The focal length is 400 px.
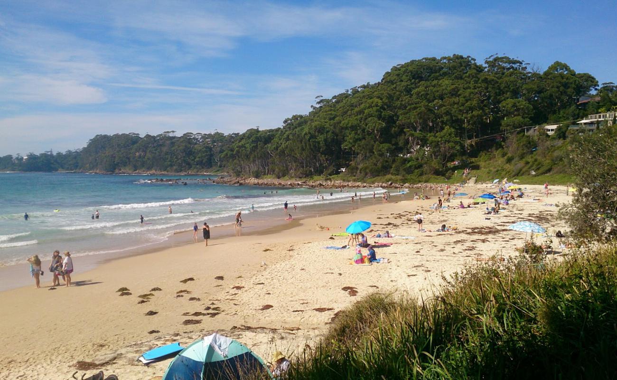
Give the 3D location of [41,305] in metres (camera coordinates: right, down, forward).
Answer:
(-7.03, 3.04, 10.41)

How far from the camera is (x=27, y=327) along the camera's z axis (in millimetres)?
8891

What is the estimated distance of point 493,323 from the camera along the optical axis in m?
3.52

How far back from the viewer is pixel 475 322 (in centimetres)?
364

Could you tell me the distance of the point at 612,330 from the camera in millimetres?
3086

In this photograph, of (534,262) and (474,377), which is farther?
(534,262)

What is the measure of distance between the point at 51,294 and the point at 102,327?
399 centimetres

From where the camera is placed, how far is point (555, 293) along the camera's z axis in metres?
3.91

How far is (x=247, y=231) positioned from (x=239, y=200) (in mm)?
23875

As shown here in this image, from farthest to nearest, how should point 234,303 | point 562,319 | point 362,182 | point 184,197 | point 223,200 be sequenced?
point 362,182 → point 184,197 → point 223,200 → point 234,303 → point 562,319

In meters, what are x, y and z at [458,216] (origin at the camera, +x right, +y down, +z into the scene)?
(9.40, 1.65, 24.83)

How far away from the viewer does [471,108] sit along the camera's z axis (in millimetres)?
65125

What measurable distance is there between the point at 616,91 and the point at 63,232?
257 feet

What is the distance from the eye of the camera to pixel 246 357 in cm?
559

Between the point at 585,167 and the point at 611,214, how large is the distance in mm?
1217

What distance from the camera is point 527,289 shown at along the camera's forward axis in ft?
13.3

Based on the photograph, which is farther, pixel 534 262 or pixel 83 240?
pixel 83 240

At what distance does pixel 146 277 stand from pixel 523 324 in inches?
473

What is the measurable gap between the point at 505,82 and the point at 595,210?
69589 mm

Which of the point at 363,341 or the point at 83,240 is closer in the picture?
the point at 363,341

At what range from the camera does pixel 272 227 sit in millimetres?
25125

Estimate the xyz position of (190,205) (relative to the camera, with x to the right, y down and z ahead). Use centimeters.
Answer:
(-1199, 157, 4022)

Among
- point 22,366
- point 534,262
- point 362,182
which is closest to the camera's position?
point 534,262
